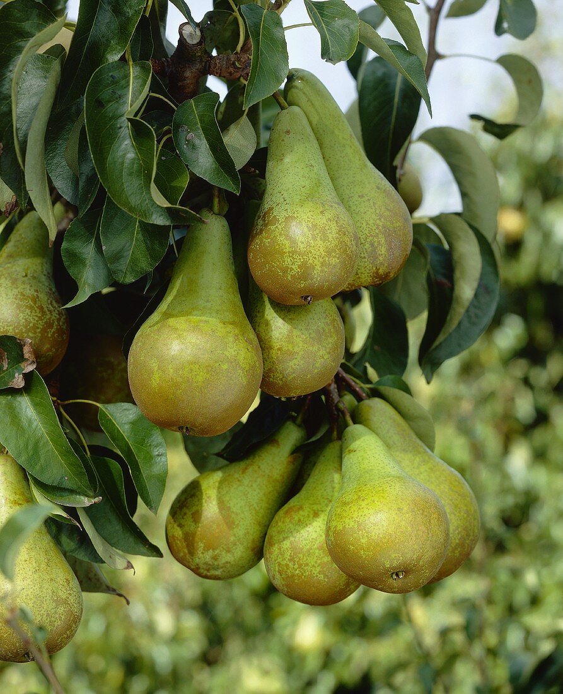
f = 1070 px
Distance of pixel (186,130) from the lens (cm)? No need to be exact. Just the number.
55

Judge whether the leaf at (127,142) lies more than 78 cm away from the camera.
no

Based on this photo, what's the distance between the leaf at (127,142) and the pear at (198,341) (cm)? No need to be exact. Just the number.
10

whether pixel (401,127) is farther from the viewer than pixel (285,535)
yes

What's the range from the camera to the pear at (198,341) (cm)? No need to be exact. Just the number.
53

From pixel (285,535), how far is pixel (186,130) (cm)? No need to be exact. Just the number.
23

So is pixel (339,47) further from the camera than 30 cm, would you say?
yes

